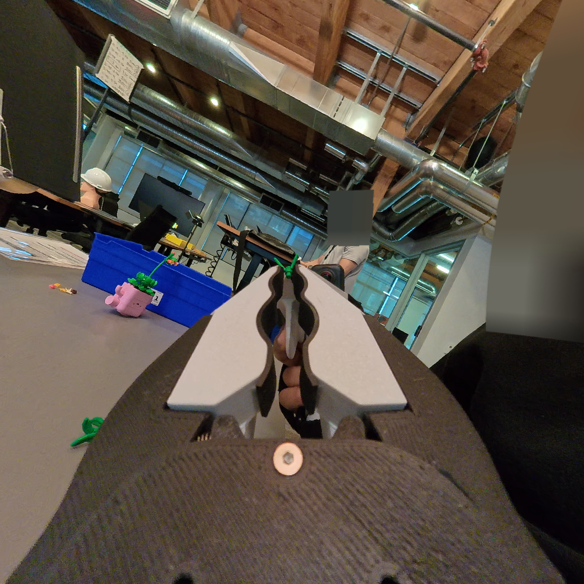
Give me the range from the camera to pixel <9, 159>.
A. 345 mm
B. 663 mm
A
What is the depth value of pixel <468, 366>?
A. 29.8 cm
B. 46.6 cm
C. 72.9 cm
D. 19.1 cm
A
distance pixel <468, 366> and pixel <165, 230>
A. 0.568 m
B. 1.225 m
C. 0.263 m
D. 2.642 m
D
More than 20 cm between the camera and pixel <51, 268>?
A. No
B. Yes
B
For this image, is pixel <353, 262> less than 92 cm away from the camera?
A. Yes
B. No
B
